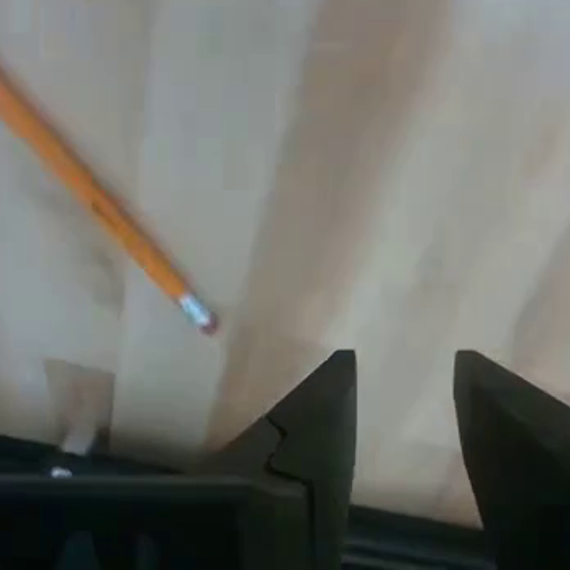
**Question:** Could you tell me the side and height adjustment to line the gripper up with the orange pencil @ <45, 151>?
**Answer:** I'd say 11.7 cm left and 3.3 cm up.

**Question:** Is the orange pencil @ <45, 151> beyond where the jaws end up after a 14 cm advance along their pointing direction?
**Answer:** nope

